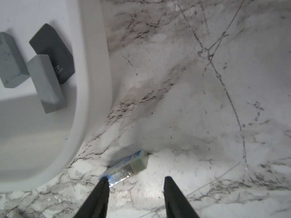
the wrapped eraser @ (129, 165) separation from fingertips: 1.8 cm
